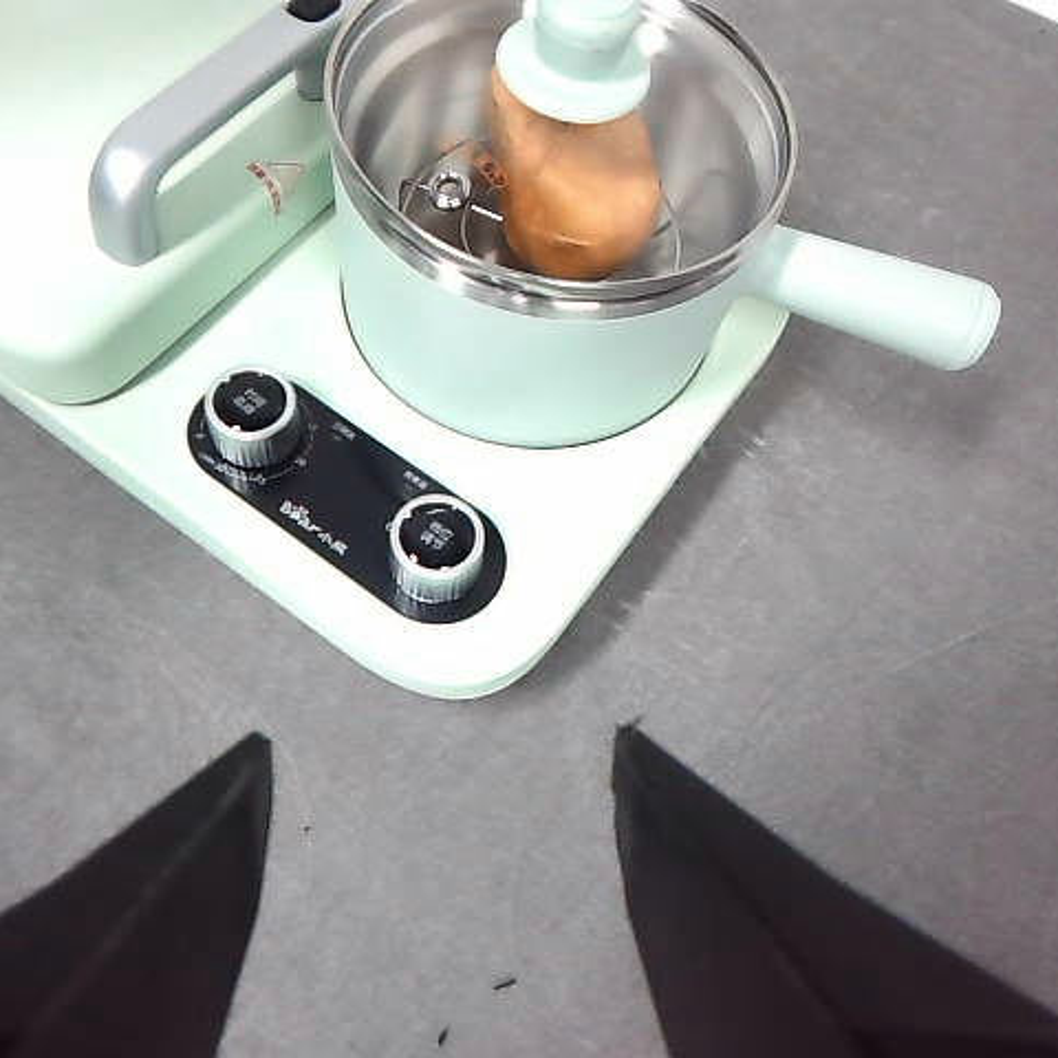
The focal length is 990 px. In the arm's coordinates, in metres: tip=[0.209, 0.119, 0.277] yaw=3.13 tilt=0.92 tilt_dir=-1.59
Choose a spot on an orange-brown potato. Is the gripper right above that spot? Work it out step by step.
Orange-brown potato: at (580, 197)
Spot straight below the gripper: (427, 1000)
Offset right in the image ~ 0.047 m
Offset up in the image ~ 0.231 m
Image right, in the arm's axes = (cos(yaw), sin(yaw)) = (cos(3.13), sin(3.13)) = (-1.000, 0.012)
Image up, in the arm's axes = (-sin(yaw), cos(yaw)) = (-0.012, -1.000)
Move = offset right * image right + offset up * image up = 0.047 * (-1.000, 0.012) + 0.231 * (-0.012, -1.000) = (-0.050, -0.230) m
Goal = tip + move = (0.209, 0.119) + (-0.050, -0.230) = (0.159, -0.111) m
Distance to move = sqrt((-0.050)**2 + (-0.230)**2) = 0.235 m
Lined up (within 0.02 m)? 0.235 >= 0.02, so no
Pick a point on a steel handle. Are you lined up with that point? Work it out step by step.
Steel handle: at (292, 38)
Spot straight below the gripper: (427, 1000)
Offset right in the image ~ -0.056 m
Offset up in the image ~ 0.305 m
Image right, in the arm's axes = (cos(yaw), sin(yaw)) = (cos(3.13), sin(3.13)) = (-1.000, 0.012)
Image up, in the arm's axes = (-sin(yaw), cos(yaw)) = (-0.012, -1.000)
Move = offset right * image right + offset up * image up = -0.056 * (-1.000, 0.012) + 0.305 * (-0.012, -1.000) = (0.052, -0.306) m
Goal = tip + move = (0.209, 0.119) + (0.052, -0.306) = (0.261, -0.187) m
Distance to move = sqrt(0.052**2 + (-0.306)**2) = 0.310 m
Lined up (within 0.02 m)? 0.310 >= 0.02, so no
